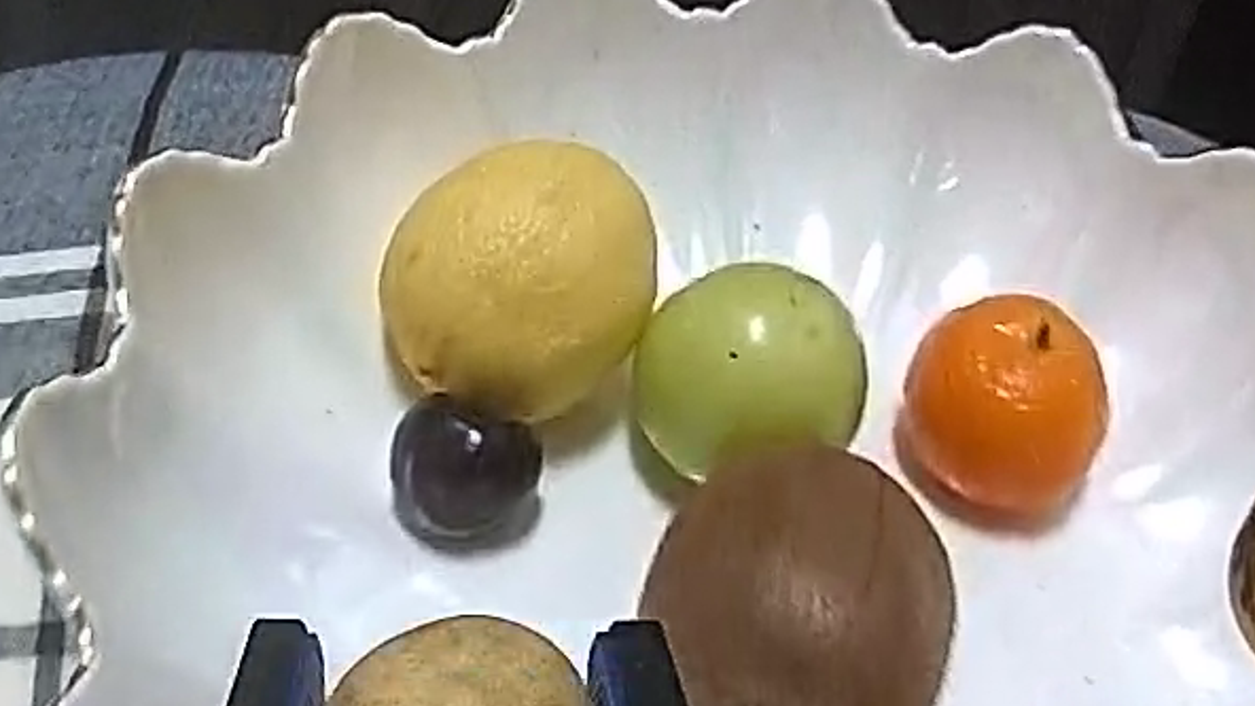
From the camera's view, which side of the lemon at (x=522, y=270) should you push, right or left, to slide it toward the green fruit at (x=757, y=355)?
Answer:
left
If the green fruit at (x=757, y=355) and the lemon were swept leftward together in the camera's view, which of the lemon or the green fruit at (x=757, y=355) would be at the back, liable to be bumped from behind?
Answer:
the green fruit
